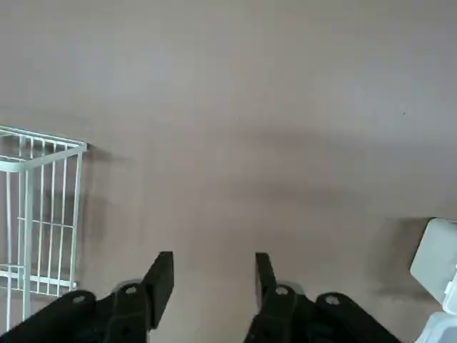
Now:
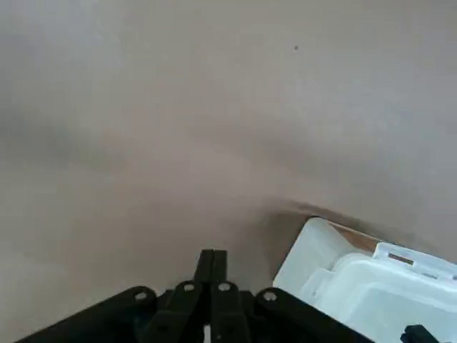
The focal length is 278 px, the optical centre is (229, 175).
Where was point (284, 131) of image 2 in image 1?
[403, 165]
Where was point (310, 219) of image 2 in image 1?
[430, 221]
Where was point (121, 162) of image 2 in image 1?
[302, 204]
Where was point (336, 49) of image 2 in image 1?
[431, 108]
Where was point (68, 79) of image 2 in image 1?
[272, 162]
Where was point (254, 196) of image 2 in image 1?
[388, 210]
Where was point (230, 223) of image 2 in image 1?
[374, 231]
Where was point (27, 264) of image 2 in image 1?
[248, 276]
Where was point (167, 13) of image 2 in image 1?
[324, 114]
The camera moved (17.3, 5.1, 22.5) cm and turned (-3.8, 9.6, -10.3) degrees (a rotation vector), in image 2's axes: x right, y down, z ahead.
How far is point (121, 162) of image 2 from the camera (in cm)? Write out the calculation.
Same point in image 1: (302, 204)
Lens distortion: small
Without the rotation = (302, 204) rotated by (3.8, -9.6, 10.3) degrees = (249, 193)
Disparity in x = 249 - 121 = 128 px
Pixels from centre = 249 - 229 = 20 px
Depth = (focal length * move right - pixels from centre * move ahead) / disparity = (278 * 17.3 - 20 * 22.5) / 128 = (4809.4 - 450) / 128 = 4359.4 / 128 = 34.1 cm
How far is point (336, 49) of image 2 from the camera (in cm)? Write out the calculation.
Same point in image 1: (431, 108)
Lens distortion: small
Without the rotation = (431, 108) rotated by (3.8, -9.6, 10.3) degrees = (378, 126)
Disparity in y = 126 - 49 = 77 px
Pixels from centre = 126 - 175 = -49 px
Depth = (focal length * move down - pixels from centre * move ahead) / disparity = (278 * 5.1 - (-49) * 22.5) / 77 = (1417.8 - (-1102.5)) / 77 = 2520.3 / 77 = 32.7 cm
